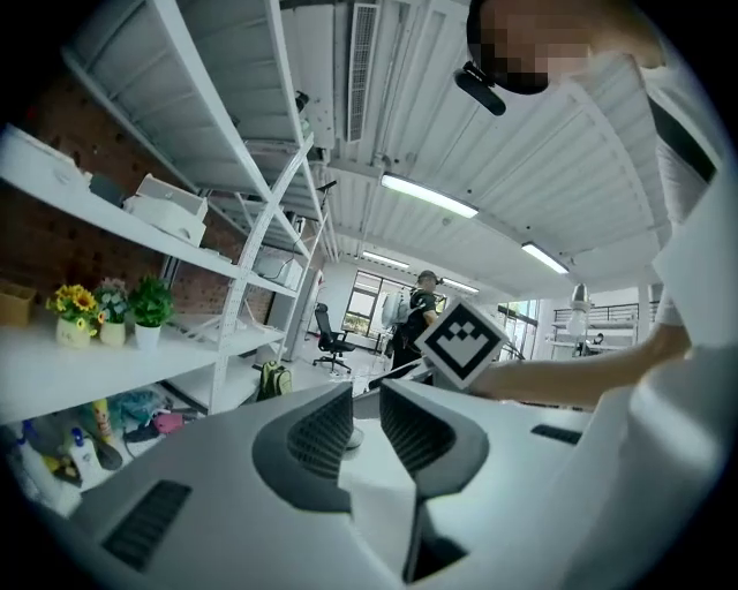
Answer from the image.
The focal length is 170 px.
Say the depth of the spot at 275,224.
around 111 centimetres

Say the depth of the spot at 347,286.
around 503 centimetres

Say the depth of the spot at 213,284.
around 123 centimetres

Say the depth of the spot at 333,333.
around 278 centimetres

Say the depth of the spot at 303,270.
around 173 centimetres

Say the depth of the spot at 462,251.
around 343 centimetres

